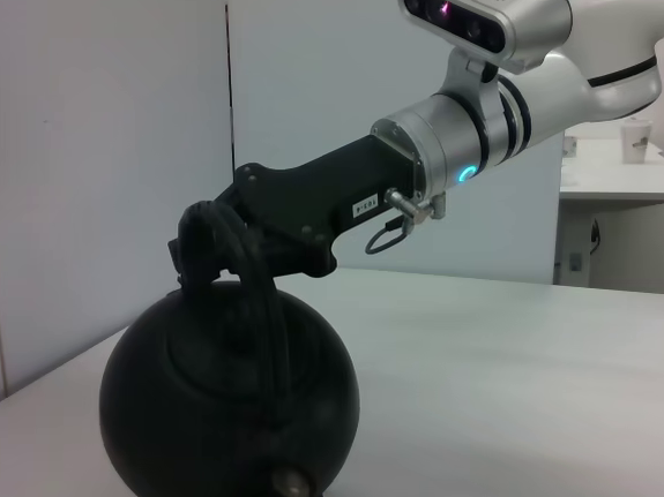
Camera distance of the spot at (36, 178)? roughly 22.8 inches
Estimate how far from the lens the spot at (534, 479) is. roughly 17.4 inches
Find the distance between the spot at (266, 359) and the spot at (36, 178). roughly 14.2 inches
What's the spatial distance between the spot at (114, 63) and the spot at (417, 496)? roughly 18.8 inches
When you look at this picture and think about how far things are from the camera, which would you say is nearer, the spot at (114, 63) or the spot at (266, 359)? the spot at (266, 359)
